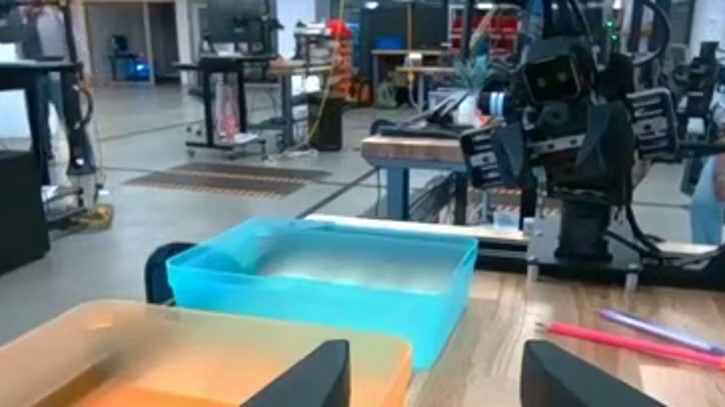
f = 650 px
In three-dimensional space, how far apart are pixel (192, 54) and pixel (240, 398)? Use a full sentence.
Between pixel (192, 54) and pixel (240, 398), the distance is 4.95 meters.
In three-dimensional space, how far apart are pixel (26, 188) and pixel (634, 116)? Use a full sentence.
Between pixel (26, 188) and pixel (634, 116), the distance is 3.26 meters.
In three-dimensional space, how far apart are pixel (244, 16) and pixel (296, 258)? Use a full sentence.
Between pixel (244, 16) and pixel (296, 258), the distance is 4.37 meters.
Need the closer of pixel (26, 188) and pixel (296, 258) to the camera. Use a full sentence.
Measured from the camera, the closer of pixel (26, 188) and pixel (296, 258) is pixel (296, 258).
I'm trying to figure out if pixel (8, 62) or pixel (244, 16) is closer to the camera. Which? Use a full sentence.
Comparing pixel (8, 62) with pixel (244, 16), the nearer to the camera is pixel (8, 62).
